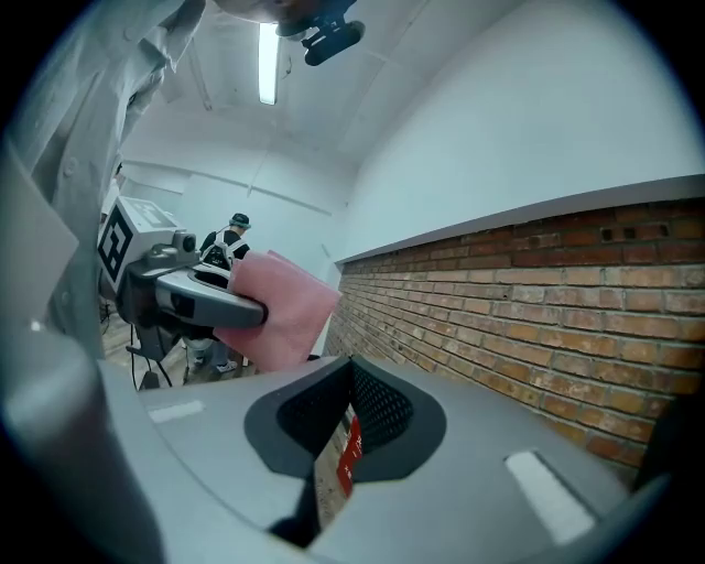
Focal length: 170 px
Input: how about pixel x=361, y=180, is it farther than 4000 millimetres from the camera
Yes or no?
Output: No.
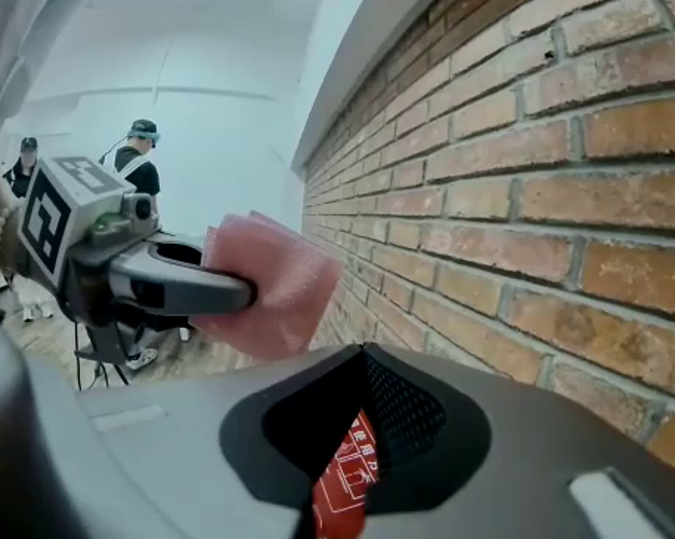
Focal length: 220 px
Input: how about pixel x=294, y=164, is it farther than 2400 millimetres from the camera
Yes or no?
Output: No.
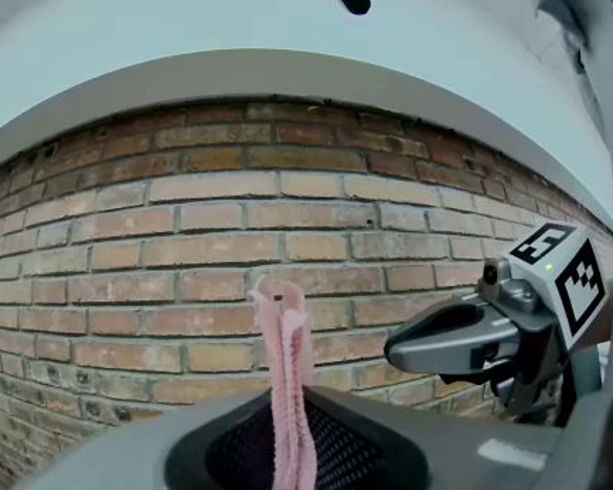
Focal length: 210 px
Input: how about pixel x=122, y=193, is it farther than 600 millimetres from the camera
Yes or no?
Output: No.
